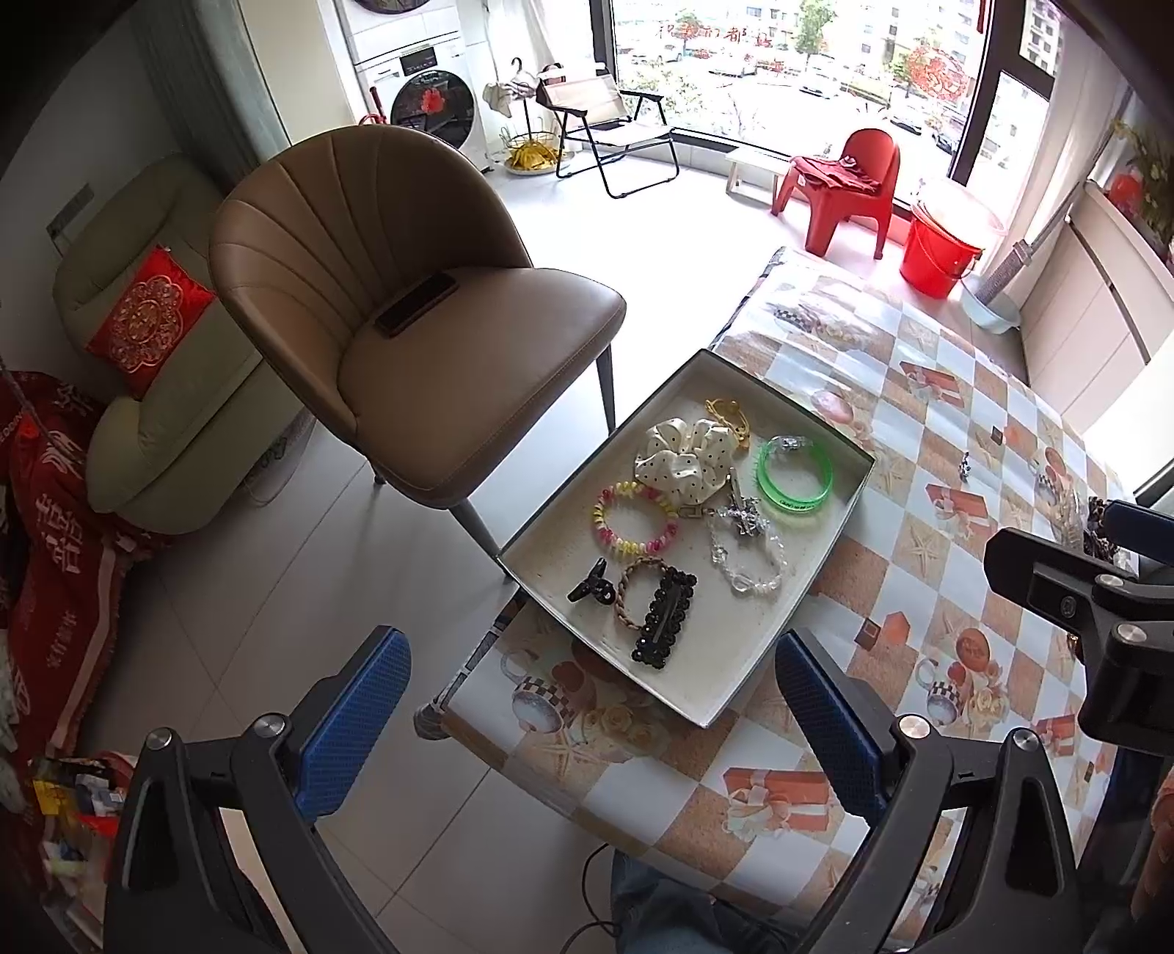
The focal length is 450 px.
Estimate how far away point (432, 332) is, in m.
0.70
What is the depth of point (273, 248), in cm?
52.9
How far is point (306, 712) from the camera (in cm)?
7.0
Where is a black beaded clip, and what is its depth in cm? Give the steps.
Pixel: (670, 604)
Opposite edges: (647, 664), (682, 572)
Apparent size = √((682 - 647)² + (664 - 572)²) = 98 px
Physical size ≈ 7.9 cm
Distance from the camera = focal length · physical size / apparent size = 450 · 7.9 / 98 = 36.3 cm
